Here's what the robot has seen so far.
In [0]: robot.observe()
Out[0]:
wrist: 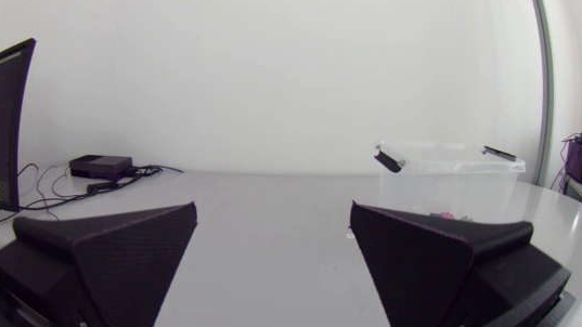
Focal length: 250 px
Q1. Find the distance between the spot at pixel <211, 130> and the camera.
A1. 0.763 m

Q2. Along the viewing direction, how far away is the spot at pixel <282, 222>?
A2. 0.505 m

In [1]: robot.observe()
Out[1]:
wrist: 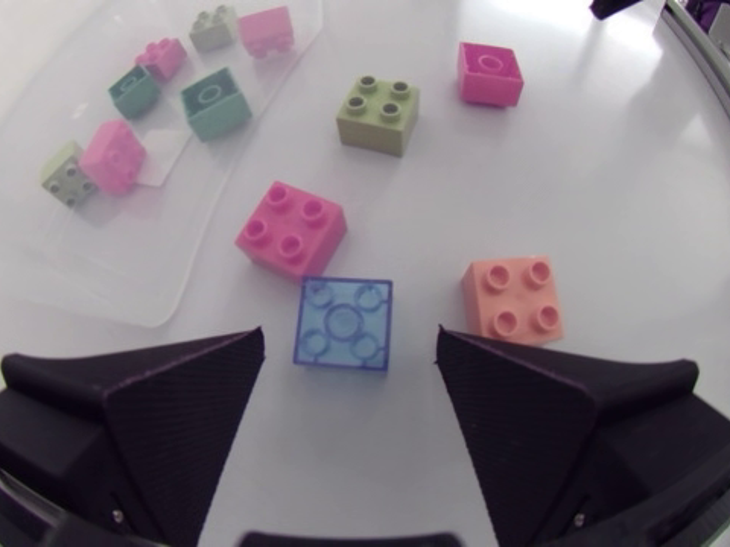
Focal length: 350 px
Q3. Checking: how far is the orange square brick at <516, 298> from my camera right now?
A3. 0.110 m

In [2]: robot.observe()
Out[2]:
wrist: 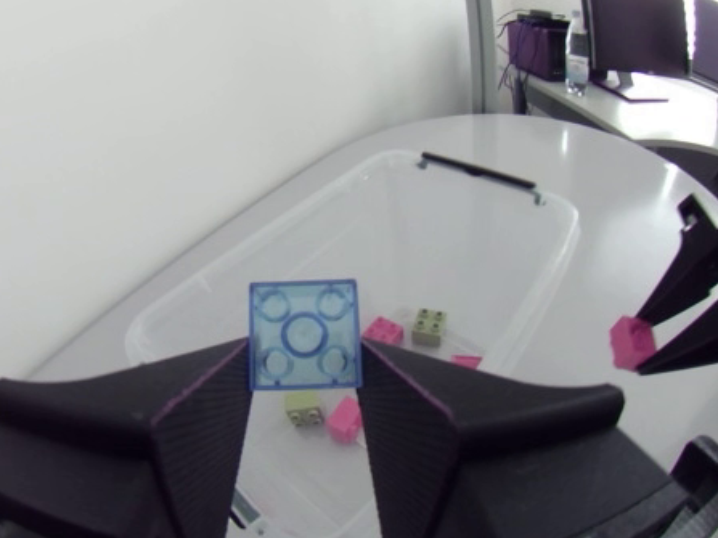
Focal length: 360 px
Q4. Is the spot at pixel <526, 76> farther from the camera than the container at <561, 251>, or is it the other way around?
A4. the spot at pixel <526, 76>

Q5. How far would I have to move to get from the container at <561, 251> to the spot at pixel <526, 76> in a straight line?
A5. 1.251 m

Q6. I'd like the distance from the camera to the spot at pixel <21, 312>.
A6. 0.344 m

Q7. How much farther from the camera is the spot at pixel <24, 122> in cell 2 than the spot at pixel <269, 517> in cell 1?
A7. 0.170 m

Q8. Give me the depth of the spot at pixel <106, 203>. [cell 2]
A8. 0.418 m

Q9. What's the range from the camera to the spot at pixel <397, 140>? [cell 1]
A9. 0.144 m

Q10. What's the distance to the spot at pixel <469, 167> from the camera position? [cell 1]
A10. 0.150 m

